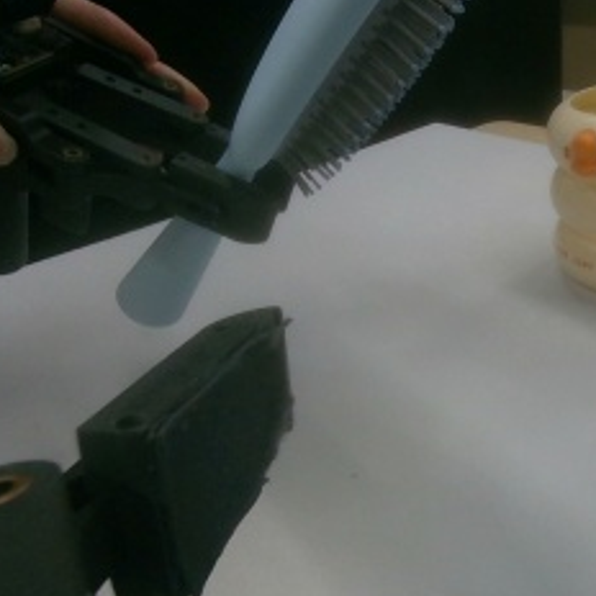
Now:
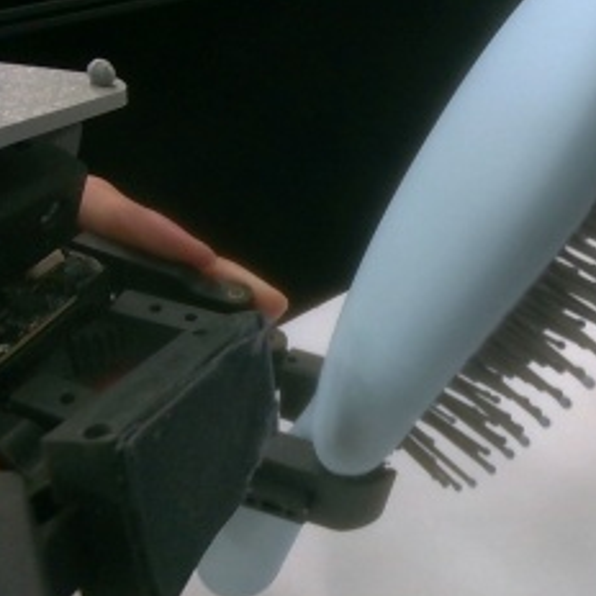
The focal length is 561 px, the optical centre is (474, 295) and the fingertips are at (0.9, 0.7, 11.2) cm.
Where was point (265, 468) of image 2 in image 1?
[189, 178]
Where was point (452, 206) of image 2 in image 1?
out of view
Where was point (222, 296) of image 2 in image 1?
[159, 85]
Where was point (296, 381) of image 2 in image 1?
[216, 143]
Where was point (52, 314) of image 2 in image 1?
[38, 57]
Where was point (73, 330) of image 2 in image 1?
[47, 78]
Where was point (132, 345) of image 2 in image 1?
[91, 99]
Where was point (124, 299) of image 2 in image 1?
[86, 68]
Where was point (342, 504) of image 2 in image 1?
[242, 214]
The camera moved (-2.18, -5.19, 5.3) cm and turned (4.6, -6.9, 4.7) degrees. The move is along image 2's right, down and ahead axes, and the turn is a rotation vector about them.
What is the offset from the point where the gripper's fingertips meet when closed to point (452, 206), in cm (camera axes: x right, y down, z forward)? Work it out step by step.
Match in image 1: out of view, so can't triangulate
Depth ≈ 8.3 cm
Right of the camera = (x - centre x) · depth / focal length = (452 - 474) · 8.3 / 561 = -0.3 cm
Down from the camera = (y - centre y) · depth / focal length = (206 - 295) · 8.3 / 561 = -1.3 cm
Offset = (right, down, depth) - fingertips = (-0.3, -1.3, 8.3) - (0.9, 0.7, 11.2) = (-1.2, -2.0, -2.9) cm
Between the fingers? no
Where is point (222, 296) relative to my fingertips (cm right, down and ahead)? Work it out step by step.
Match in image 1: (159, 85)
Lens distortion: small
Corrected for the turn = (159, 85) rotated by (-4.6, 6.9, -4.7) degrees = (236, 167)
Shift in y = 167 - 296 = -129 px
Pixels from centre = 167 - 295 = -128 px
Depth = (focal length · move down - pixels from centre · move ahead) / shift = (561 · (-5.19) - (-128) · 5.3) / (-129) = (-2911.59 - (-678.4)) / (-129) = -2233.19 / (-129) = 17.3 cm
Right of the camera = (x - centre x) · depth / focal length = (222 - 474) · 17.3 / 561 = -7.8 cm
Down from the camera = (y - centre y) · depth / focal length = (296 - 295) · 17.3 / 561 = 0.0 cm
Offset = (right, down, depth) - fingertips = (-7.8, 0.0, 17.3) - (0.9, 0.7, 11.2) = (-8.7, -0.7, 6.1) cm
Between the fingers? no
